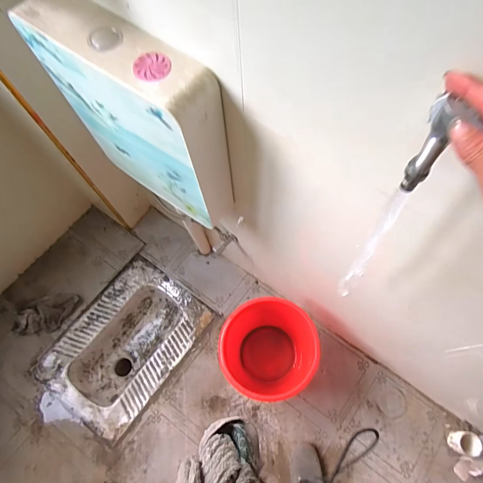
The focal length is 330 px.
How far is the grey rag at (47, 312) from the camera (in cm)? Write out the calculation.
Edges: (16, 312), (83, 301)
Physical span ≈ 25.4 cm
Span in the image = √((83 − 16)² + (312 − 301)²) = 68 px
Depth = focal length × physical span ÷ span in the image = 330 × 25.4 ÷ 68 = 123.3 cm
